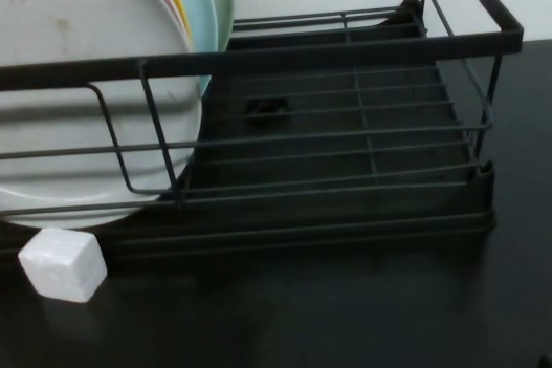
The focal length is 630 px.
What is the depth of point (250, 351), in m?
0.352
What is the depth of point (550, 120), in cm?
51.9
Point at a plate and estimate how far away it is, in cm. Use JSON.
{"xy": [59, 11], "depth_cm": 38.1}
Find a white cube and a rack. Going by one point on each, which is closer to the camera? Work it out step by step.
White cube: at (63, 262), depth ≈ 36.6 cm
Rack: at (347, 146), depth ≈ 48.2 cm
Depths: 36.6 < 48.2
Closer: white cube
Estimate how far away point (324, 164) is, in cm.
46.5
